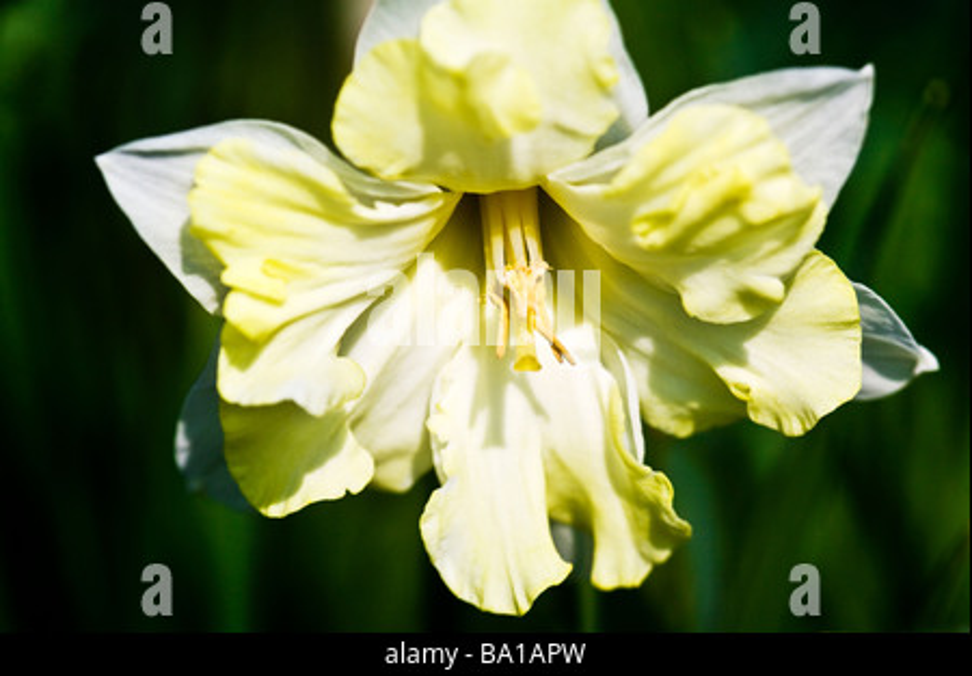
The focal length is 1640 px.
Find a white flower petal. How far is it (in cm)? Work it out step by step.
Pixel: (169, 188)
Opposite edges: (145, 242), (245, 119)
Apparent span = √((245 − 145)² + (242 − 119)²) = 159 px
True span ≈ 1.7 cm
Depth = focal length × true span ÷ apparent span = 1640 × 1.7 ÷ 159 = 17.5 cm
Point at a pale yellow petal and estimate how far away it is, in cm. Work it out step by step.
Pixel: (726, 355)
Opposite edges: (551, 262), (858, 381)
Apparent span = √((858 − 551)² + (381 − 262)²) = 329 px
True span ≈ 3.8 cm
Depth = focal length × true span ÷ apparent span = 1640 × 3.8 ÷ 329 = 18.9 cm
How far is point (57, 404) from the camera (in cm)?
23.0
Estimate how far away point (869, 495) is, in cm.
22.7
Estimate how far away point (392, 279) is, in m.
0.199
